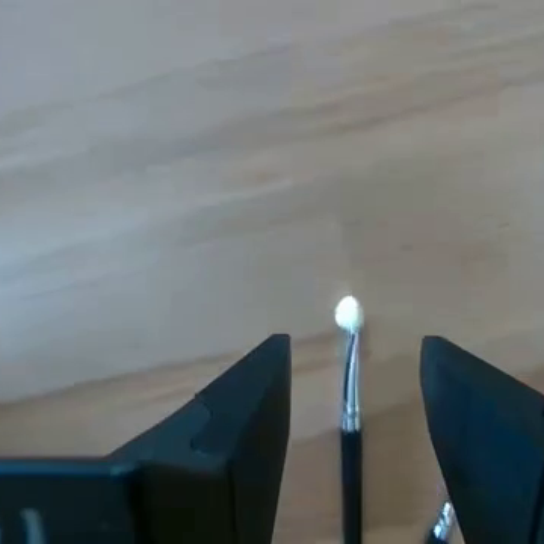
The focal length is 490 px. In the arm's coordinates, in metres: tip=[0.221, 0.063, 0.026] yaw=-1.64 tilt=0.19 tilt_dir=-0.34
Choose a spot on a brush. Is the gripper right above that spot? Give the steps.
Brush: at (348, 396)
Going straight down, the gripper lands at: (351, 328)
Error right in the image: about -0.001 m
Error up in the image: about -0.021 m
Image right, in the arm's axes = (cos(yaw), sin(yaw)) = (cos(-1.64), sin(-1.64)) = (-0.069, -0.998)
Image up, in the arm's axes = (-sin(yaw), cos(yaw)) = (0.998, -0.069)
Move = error right * image right + error up * image up = -0.001 * (-0.069, -0.998) + (-0.021) * (0.998, -0.069) = (-0.021, 0.002) m
Goal = tip + move = (0.221, 0.063) + (-0.021, 0.002) = (0.200, 0.065) m
Length of the move = sqrt((-0.021)^2 + 0.002^2) = 0.021 m
Lined up (within 0.02 m)? 0.021 >= 0.02, so no
